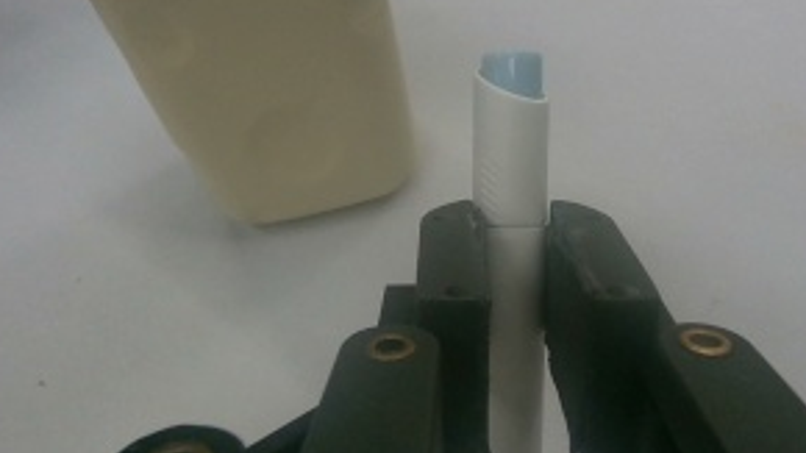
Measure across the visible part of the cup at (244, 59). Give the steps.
Real span ≈ 7.7 cm
Endpoints: (138, 80), (392, 32)
Span in pixels = √((392 − 138)² + (80 − 32)²) = 258 px
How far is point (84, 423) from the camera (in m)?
0.189
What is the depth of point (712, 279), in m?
0.208
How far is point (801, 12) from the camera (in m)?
0.300
